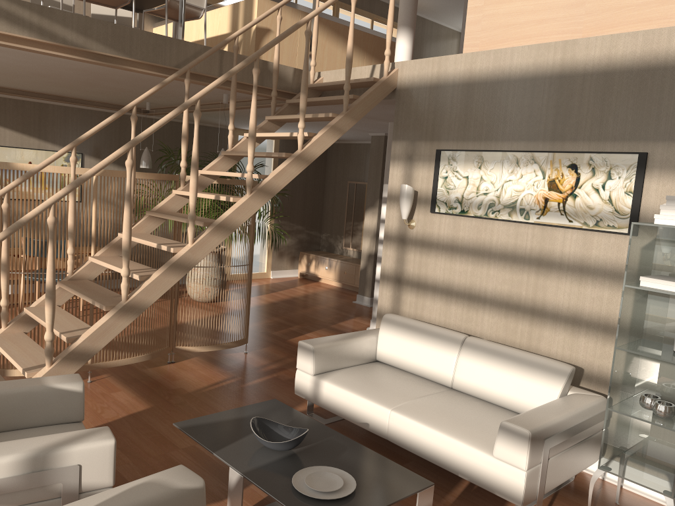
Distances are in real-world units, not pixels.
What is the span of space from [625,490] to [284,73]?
418 cm

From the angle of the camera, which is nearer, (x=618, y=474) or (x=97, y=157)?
(x=618, y=474)

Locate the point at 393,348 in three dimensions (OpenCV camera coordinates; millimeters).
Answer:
(403, 694, 4230)

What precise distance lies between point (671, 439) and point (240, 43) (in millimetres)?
5486

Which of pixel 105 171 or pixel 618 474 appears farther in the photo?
pixel 105 171

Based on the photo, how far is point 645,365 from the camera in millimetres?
3181

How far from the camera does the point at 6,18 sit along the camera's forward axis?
378 cm

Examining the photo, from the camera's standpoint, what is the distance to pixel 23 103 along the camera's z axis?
702cm

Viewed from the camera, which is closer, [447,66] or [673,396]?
[673,396]

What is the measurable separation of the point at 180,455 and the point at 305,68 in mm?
2700

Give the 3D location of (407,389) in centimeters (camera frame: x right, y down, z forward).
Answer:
(45, 87, 376)

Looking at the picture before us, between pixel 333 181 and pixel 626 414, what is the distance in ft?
25.6

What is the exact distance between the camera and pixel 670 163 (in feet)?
10.9

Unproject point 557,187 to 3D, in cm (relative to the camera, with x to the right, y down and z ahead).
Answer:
(143, -43, 379)

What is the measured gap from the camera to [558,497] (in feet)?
10.9

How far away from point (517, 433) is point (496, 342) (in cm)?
139

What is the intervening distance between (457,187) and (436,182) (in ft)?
0.62

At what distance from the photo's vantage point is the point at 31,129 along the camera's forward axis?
711 centimetres

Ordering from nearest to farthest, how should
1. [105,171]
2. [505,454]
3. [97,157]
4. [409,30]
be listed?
[505,454], [105,171], [409,30], [97,157]

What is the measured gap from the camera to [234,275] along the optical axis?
9419mm

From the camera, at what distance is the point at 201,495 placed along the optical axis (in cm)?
210

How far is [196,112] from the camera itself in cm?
363

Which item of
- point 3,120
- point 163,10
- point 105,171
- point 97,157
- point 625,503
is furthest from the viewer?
point 97,157
